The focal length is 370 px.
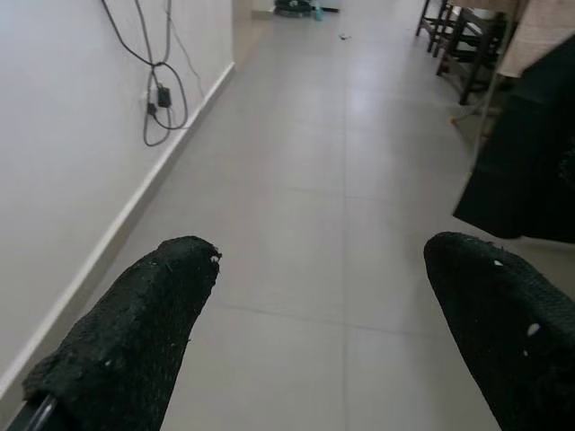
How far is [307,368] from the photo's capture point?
842mm

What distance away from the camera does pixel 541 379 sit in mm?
62

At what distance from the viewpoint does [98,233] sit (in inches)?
36.68

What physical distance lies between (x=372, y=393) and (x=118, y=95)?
920 millimetres

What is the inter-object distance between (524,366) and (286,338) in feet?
2.834

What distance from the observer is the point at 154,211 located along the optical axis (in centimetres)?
113.6

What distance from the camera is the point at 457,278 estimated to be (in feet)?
0.288

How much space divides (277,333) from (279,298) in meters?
0.097

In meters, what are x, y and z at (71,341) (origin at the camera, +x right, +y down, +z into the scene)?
(-0.036, 0.020, 0.060)

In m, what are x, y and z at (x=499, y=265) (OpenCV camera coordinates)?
(0.045, 0.010, 0.078)

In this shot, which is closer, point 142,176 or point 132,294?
point 132,294

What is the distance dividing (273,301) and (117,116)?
611mm

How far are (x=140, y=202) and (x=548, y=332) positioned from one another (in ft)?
3.762

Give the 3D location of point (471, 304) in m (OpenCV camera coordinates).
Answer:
(0.040, 0.019, 0.081)

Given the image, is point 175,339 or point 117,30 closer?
point 175,339

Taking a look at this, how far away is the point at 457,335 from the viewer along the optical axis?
0.089 meters

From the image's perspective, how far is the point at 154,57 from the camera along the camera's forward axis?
103.6cm

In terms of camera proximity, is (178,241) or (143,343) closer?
(143,343)

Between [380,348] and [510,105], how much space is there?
0.643m

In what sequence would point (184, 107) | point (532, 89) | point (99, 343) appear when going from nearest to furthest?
point (99, 343) < point (532, 89) < point (184, 107)

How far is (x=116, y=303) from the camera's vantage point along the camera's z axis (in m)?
0.067

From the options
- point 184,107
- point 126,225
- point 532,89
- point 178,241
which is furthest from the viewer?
point 184,107

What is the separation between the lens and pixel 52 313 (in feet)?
2.627
